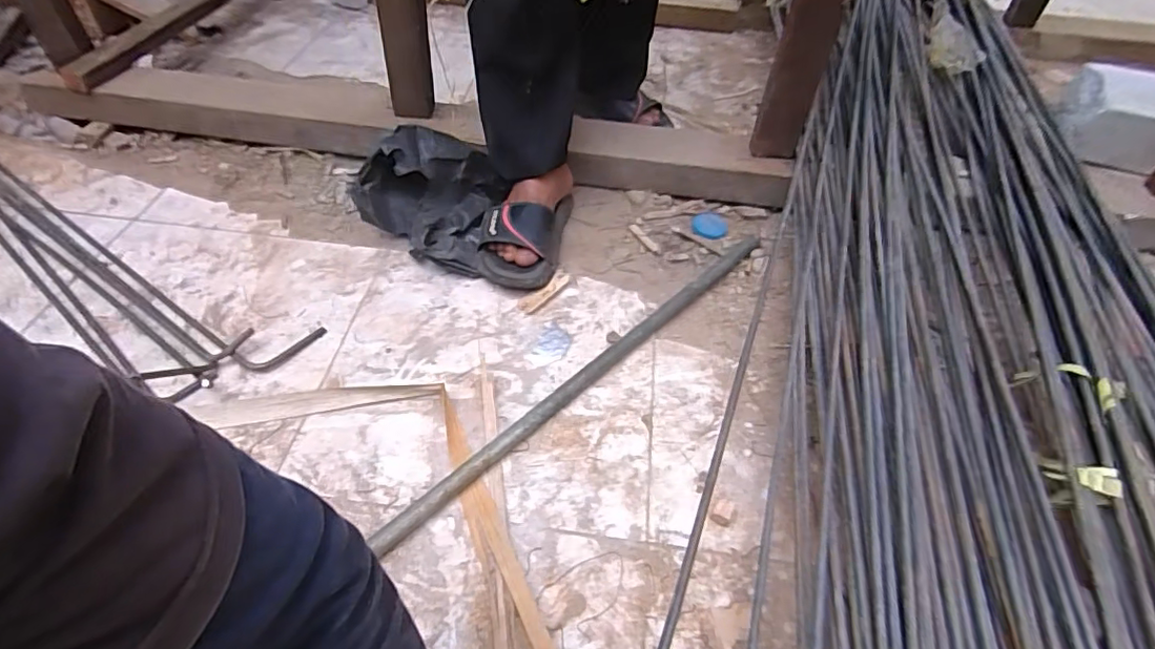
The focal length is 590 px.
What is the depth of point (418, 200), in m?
0.78
